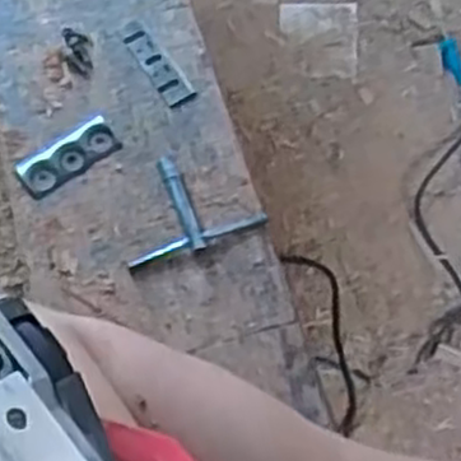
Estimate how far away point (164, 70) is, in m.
0.744
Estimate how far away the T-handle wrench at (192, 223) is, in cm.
69.0
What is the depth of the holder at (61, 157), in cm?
71.6
